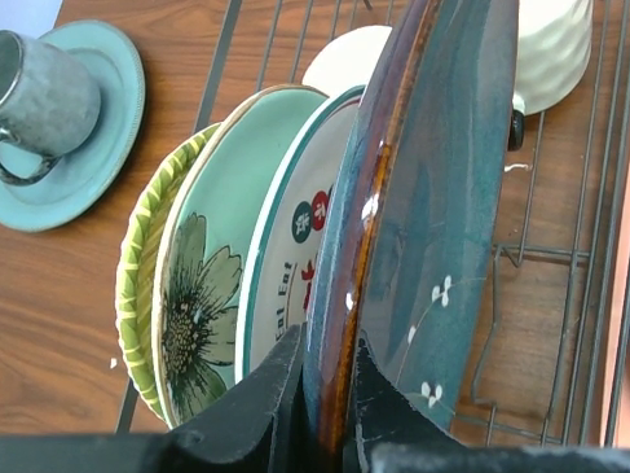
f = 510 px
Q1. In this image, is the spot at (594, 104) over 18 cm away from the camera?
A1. yes

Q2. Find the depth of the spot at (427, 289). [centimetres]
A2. That's 16.6 cm.

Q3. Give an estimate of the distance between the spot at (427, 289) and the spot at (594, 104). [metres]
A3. ~0.239 m

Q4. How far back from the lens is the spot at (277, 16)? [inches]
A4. Roughly 18.0 in.

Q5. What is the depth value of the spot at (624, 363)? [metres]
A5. Depth: 0.243 m.

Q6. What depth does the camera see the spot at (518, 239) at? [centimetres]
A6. Roughly 32.4 cm.

